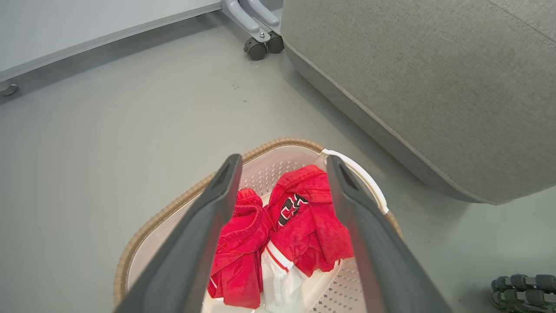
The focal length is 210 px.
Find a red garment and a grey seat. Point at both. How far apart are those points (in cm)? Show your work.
Red garment: at (309, 235), depth ≈ 30.4 cm
Grey seat: at (433, 68), depth ≈ 28.2 cm
Difference across the image ≈ 28.6 cm
Depth difference = 30.4 - 28.2 = 2.2 cm
Distance = √(difference across the image² + depth difference²) = √(28.6² + 2.2²) = 28.7 cm
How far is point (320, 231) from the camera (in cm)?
29.3
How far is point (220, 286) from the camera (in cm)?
29.7
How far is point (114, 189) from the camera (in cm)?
39.4
